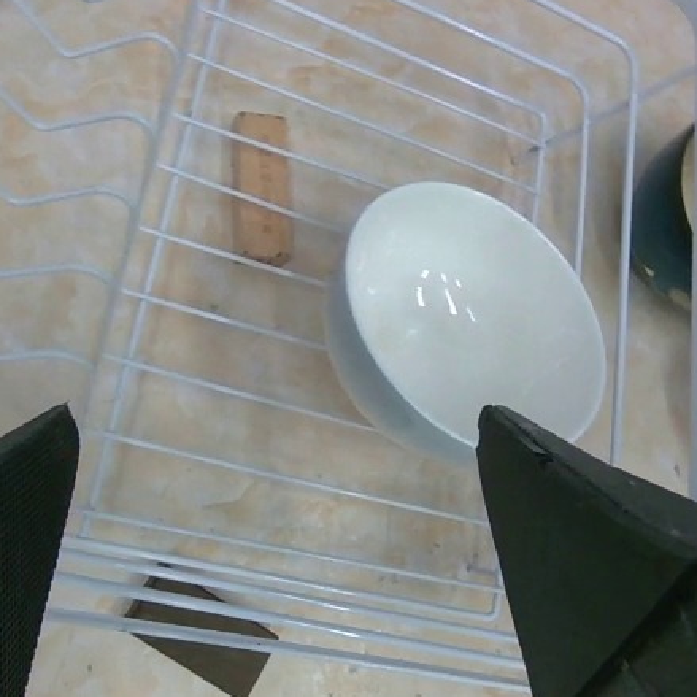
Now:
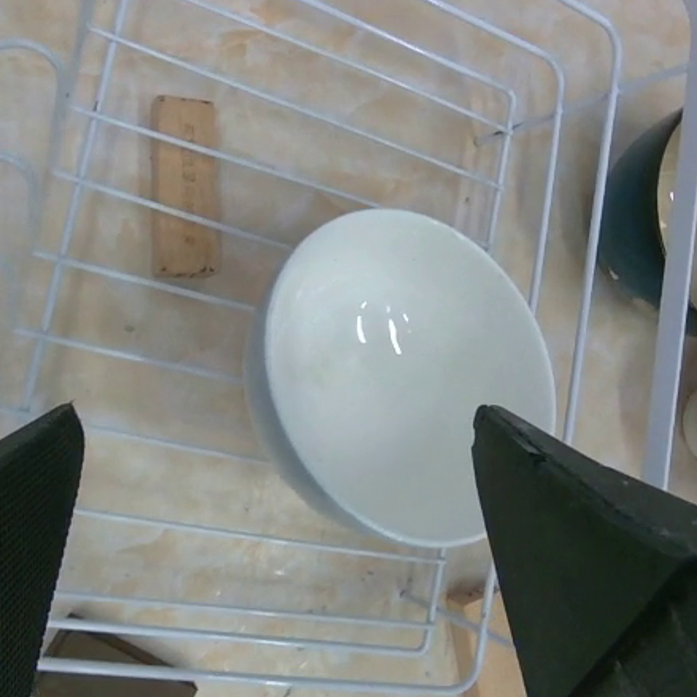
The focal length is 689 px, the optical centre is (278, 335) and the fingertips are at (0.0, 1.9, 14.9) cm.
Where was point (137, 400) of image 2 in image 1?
[220, 371]
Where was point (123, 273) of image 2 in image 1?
[213, 249]
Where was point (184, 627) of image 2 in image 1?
[264, 585]
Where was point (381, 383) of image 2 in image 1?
[442, 353]
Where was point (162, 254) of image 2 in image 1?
[243, 241]
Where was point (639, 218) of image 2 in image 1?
[666, 215]
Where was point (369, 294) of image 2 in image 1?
[427, 263]
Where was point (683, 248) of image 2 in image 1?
out of view
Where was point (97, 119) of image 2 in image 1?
[191, 124]
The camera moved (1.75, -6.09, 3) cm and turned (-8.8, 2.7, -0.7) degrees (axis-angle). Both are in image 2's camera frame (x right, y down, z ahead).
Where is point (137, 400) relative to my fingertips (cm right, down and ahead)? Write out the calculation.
Same point in image 1: (220, 371)
Lens distortion: small
With the camera's turn undone = (220, 371) rotated by (8.8, -2.7, 0.7) degrees = (187, 264)
Disparity in y = 264 - 400 = -136 px
Pixels from centre = 264 - 335 = -71 px
Depth = (focal length * move down - pixels from centre * move ahead) / disparity = (689 * (-6.09) - (-71) * 3) / (-136) = (-4196.01 - (-213)) / (-136) = -3983.01 / (-136) = 29.3 cm
Right of the camera = (x - centre x) * depth / focal length = (137 - 278) * 29.3 / 689 = -6.0 cm
Down from the camera = (y - centre y) * depth / focal length = (400 - 335) * 29.3 / 689 = 2.8 cm
Offset = (right, down, depth) - fingertips = (-6.0, 2.8, 29.3) - (0.0, 1.9, 14.9) = (-6.0, 0.9, 14.4) cm
Between the fingers? no
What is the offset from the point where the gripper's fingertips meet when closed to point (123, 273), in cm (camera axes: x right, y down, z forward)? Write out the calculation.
Same point in image 1: (213, 249)
Lens distortion: small
With the camera's turn undone = (213, 249) rotated by (8.8, -2.7, 0.7) degrees = (179, 137)
Disparity in y = 137 - 273 = -136 px
Pixels from centre = 137 - 335 = -198 px
Depth = (focal length * move down - pixels from centre * move ahead) / disparity = (689 * (-6.09) - (-198) * 3) / (-136) = (-4196.01 - (-594)) / (-136) = -3602.01 / (-136) = 26.5 cm
Right of the camera = (x - centre x) * depth / focal length = (123 - 278) * 26.5 / 689 = -6.0 cm
Down from the camera = (y - centre y) * depth / focal length = (273 - 335) * 26.5 / 689 = -2.4 cm
Offset = (right, down, depth) - fingertips = (-6.0, -2.4, 26.5) - (0.0, 1.9, 14.9) = (-6.0, -4.3, 11.6) cm
Between the fingers? no
